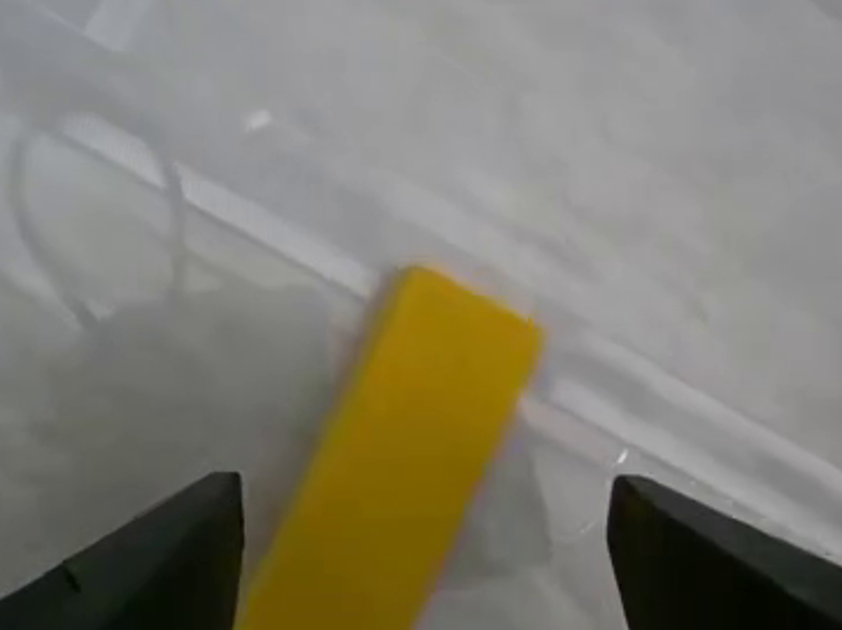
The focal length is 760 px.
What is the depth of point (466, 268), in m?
0.139
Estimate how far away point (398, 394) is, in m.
0.124
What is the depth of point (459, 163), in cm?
13.9
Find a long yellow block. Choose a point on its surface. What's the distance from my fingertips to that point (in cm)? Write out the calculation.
Where the fingertips would meet: at (432, 509), depth ~ 10.9 cm
Long yellow block: at (373, 519), depth ~ 12.3 cm
Forward = object depth - fingertip depth = 12.3 - 10.9 = 1.4 cm
Right of the fingertips ~ -0.8 cm
Down from the fingertips ~ 0.4 cm
Total distance = sqrt(forward**2 + right**2 + down**2) = sqrt(1.4**2 + (-0.8)**2 + 0.4**2) = 1.7 cm
